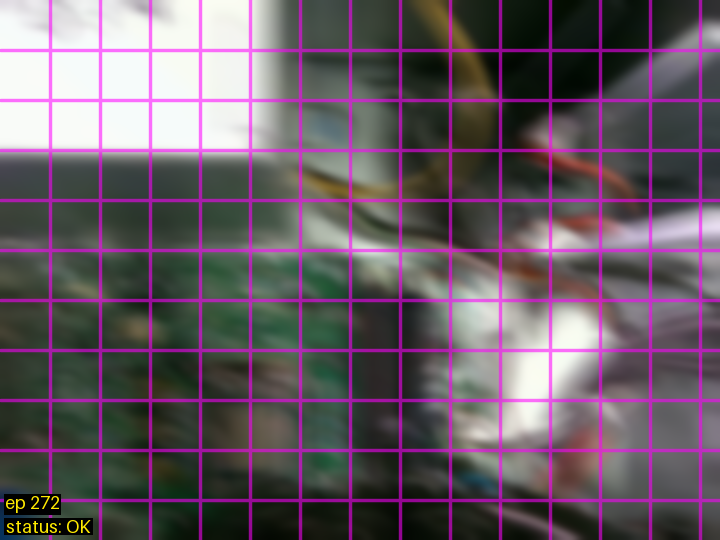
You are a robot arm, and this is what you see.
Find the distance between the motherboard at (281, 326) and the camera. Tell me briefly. The depth is 22.6 cm.
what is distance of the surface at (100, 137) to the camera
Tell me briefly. Roughly 8.4 cm from the viewpoint.
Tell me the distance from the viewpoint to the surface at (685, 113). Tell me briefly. The depth is 15.8 cm.
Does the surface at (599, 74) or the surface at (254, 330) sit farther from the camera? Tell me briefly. The more distant is the surface at (254, 330).
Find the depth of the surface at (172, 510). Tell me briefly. The camera is 21.6 cm from the surface at (172, 510).
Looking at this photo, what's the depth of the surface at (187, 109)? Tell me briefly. The surface at (187, 109) sits about 8.6 cm away.
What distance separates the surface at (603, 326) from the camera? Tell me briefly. About 20.3 cm.
